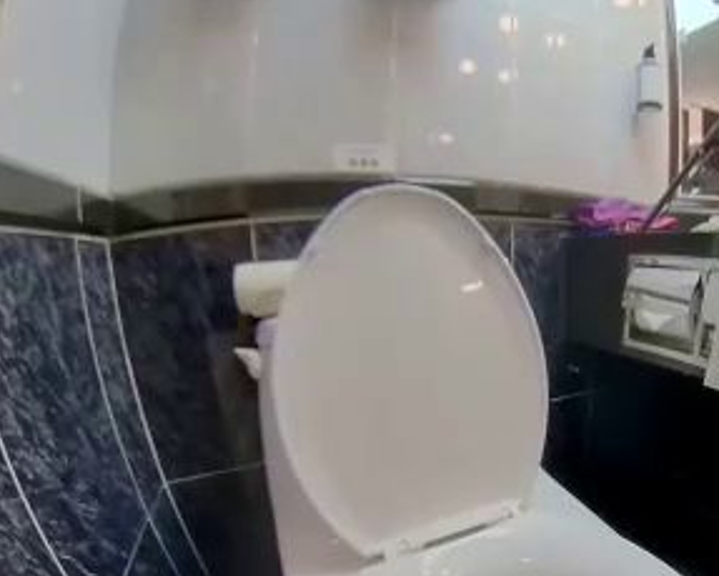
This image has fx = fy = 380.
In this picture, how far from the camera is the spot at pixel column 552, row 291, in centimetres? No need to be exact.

approximately 74 centimetres

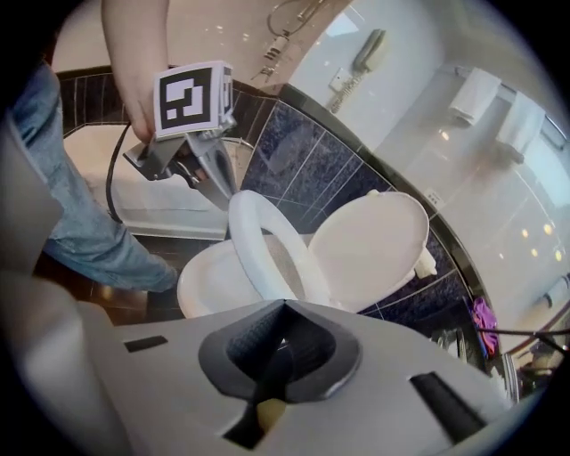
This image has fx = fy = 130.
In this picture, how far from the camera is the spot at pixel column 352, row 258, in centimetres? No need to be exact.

approximately 46 centimetres

